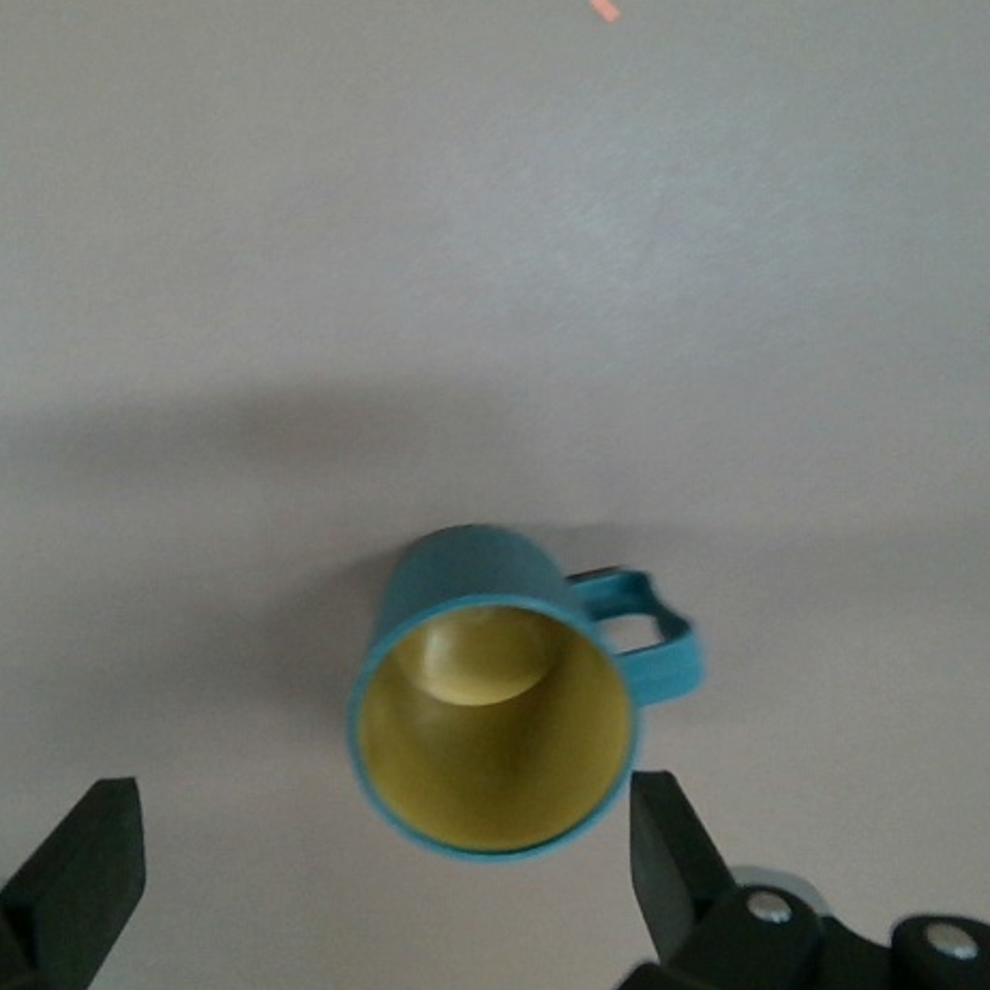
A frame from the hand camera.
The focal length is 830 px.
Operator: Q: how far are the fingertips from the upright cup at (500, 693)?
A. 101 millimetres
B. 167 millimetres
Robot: B
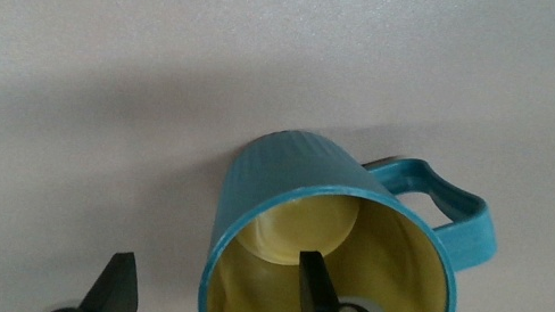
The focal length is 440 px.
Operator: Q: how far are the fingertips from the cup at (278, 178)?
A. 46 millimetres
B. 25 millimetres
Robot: A
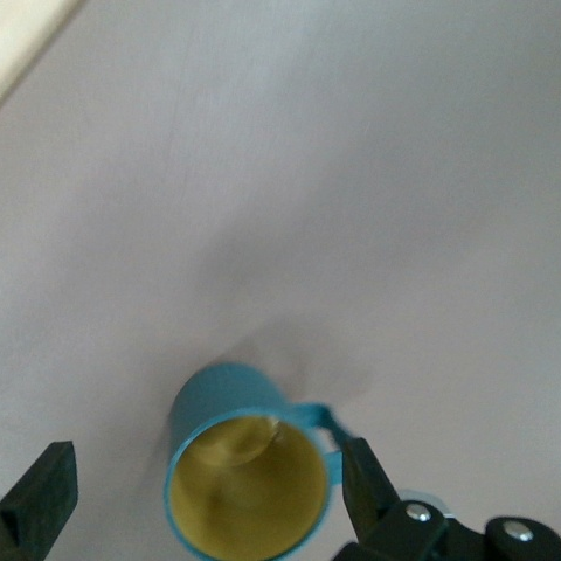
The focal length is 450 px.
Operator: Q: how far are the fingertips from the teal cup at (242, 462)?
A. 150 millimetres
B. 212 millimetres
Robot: A
